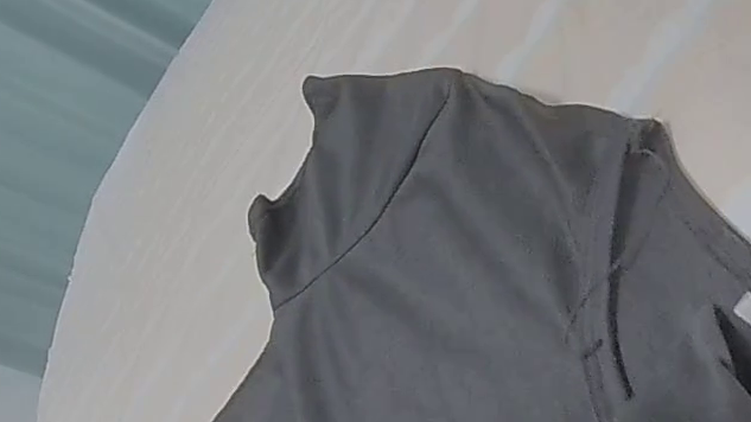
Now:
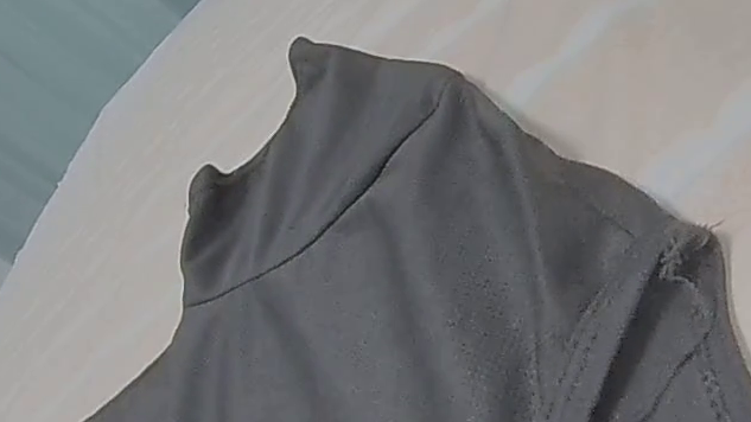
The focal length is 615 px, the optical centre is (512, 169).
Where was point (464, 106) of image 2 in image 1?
[469, 90]
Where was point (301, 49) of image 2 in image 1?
[313, 85]
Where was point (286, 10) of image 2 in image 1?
[270, 60]
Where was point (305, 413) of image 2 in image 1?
[411, 333]
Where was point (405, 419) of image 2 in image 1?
[489, 301]
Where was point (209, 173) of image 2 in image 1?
[261, 203]
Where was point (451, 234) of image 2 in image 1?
[486, 176]
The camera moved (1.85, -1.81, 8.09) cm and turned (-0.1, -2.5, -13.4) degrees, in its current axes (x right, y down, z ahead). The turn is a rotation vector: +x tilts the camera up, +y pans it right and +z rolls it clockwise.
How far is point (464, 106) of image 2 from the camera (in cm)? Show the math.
Same point in image 1: (469, 90)
Lens distortion: small
Without the rotation = (469, 90) rotated by (0.1, 2.5, 13.4) degrees = (515, 84)
Disparity in x = 515 − 464 = 51 px
Pixels from centre = 515 − 512 = 3 px
Depth = (focal length × move right − pixels from centre × move ahead) / disparity = (615 × 1.85 − 3 × 8.09) / 51 = (1137.75 − 24.27) / 51 = 1113.48 / 51 = 21.8 cm
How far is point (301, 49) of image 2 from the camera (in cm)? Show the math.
Same point in image 1: (313, 85)
Lens distortion: too large to triangulate
Depth ≈ 34.8 cm
